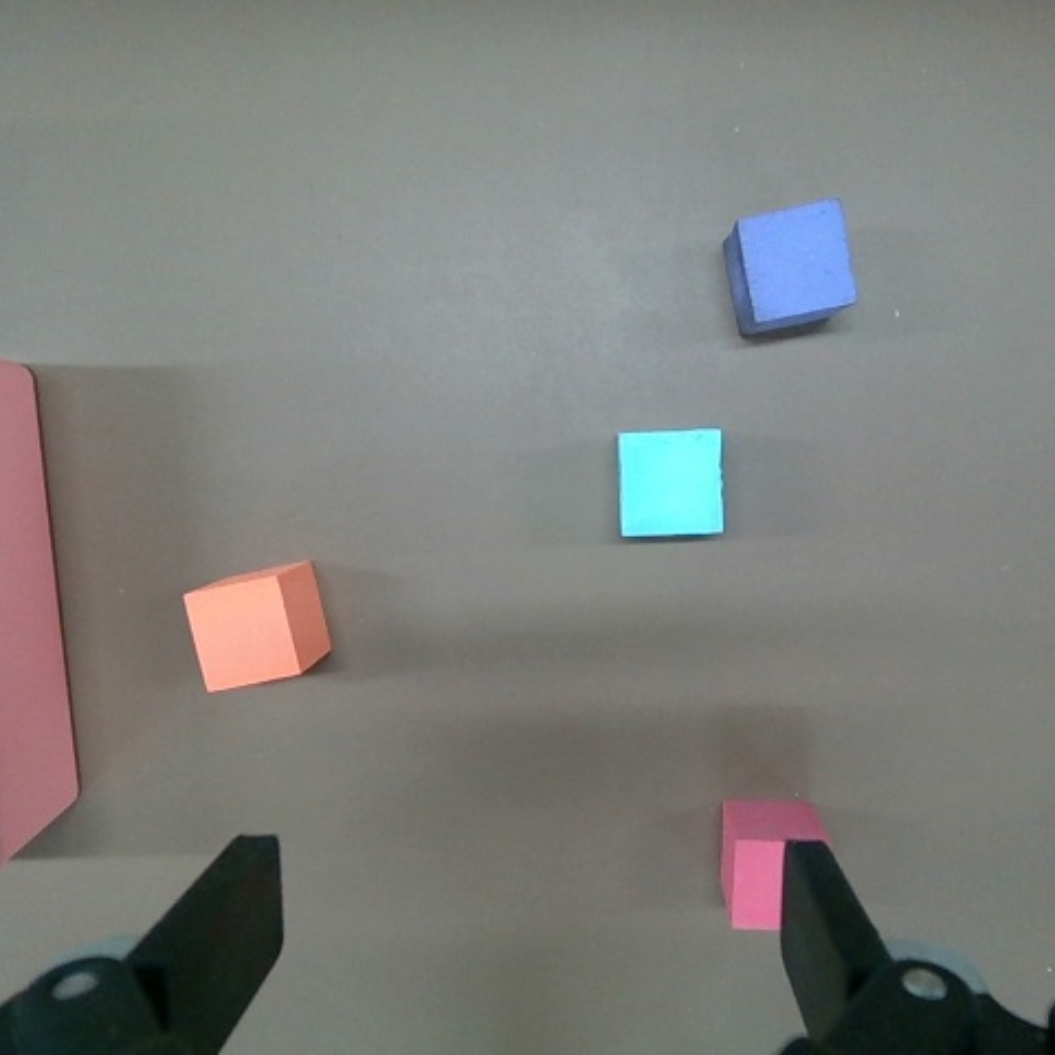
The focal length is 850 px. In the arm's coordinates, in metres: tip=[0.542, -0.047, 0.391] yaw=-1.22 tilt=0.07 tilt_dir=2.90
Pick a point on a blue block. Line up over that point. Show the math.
Blue block: at (790, 253)
Going straight down, the gripper lands at: (597, 543)
Offset right in the image ~ 0.113 m
Offset up in the image ~ 0.172 m
Image right, in the arm's axes = (cos(yaw), sin(yaw)) = (cos(-1.22), sin(-1.22)) = (0.344, -0.939)
Image up, in the arm's axes = (-sin(yaw), cos(yaw)) = (0.939, 0.344)
Move = offset right * image right + offset up * image up = 0.113 * (0.344, -0.939) + 0.172 * (0.939, 0.344) = (0.200, -0.047) m
New position = tip + move = (0.542, -0.047) + (0.200, -0.047) = (0.742, -0.094) m
Length of the move = sqrt(0.200**2 + (-0.047)**2) = 0.205 m
Already lined up (within 0.02 m)? 0.205 >= 0.02, so no
